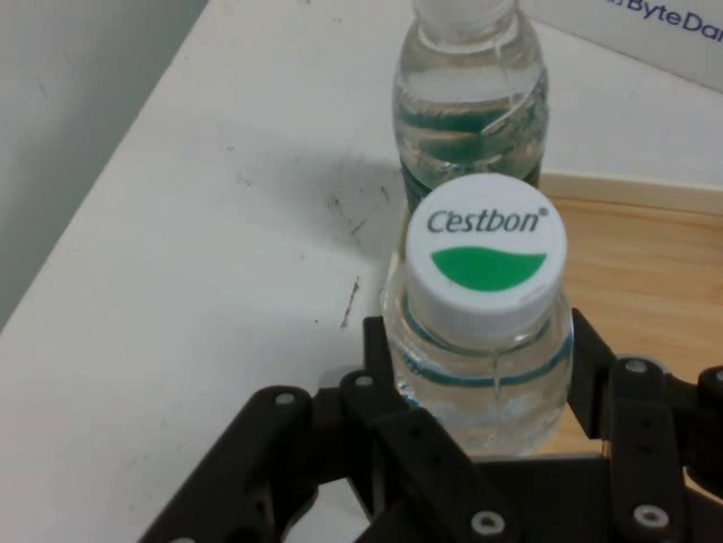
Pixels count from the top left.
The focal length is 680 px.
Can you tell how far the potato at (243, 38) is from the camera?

This photo doesn't show any potato.

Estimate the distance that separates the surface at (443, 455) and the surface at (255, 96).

approx. 36.1 cm

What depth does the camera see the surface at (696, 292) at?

approx. 33.8 cm

